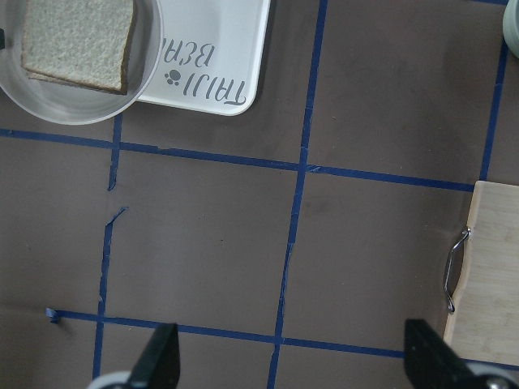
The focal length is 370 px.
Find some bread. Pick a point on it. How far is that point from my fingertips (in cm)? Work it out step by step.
Where the fingertips would meet: at (289, 332), depth ≈ 16.0 cm
Bread: at (76, 40), depth ≈ 38.0 cm
Ahead = object depth - fingertip depth = 38.0 - 16.0 = 22.0 cm
Right of the fingertips ≈ -20.2 cm
Down from the fingertips ≈ -21.4 cm
Straight-line distance = √(ahead² + right² + down²) = √(22.0² + (-20.2)² + (-21.4)²) = 36.7 cm
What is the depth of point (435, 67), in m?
0.479
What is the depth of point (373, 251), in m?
0.504
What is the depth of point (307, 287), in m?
0.510
